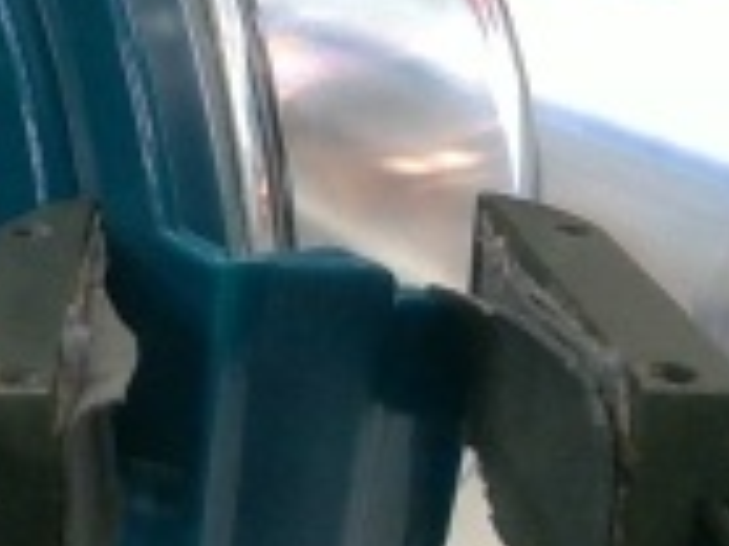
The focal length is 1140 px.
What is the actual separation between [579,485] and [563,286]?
1.5cm

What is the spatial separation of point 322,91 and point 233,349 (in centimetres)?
4.5

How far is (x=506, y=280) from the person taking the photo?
0.097m

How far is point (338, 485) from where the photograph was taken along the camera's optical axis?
96 millimetres

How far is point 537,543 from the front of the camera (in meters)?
0.089

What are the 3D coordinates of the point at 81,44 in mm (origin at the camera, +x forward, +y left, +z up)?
(96, 25, 20)

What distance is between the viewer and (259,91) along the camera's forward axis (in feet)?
0.326

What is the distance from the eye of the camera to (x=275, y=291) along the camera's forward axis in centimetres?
8.8

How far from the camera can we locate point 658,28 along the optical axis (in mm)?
201

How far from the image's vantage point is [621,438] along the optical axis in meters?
0.075

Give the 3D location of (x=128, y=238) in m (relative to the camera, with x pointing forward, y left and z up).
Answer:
(0.094, 0.020, 0.003)

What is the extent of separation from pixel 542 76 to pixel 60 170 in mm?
115

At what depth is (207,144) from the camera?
9.5 cm

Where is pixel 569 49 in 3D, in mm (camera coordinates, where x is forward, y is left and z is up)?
(203, -34, 39)

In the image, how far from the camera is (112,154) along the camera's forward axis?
0.095 meters
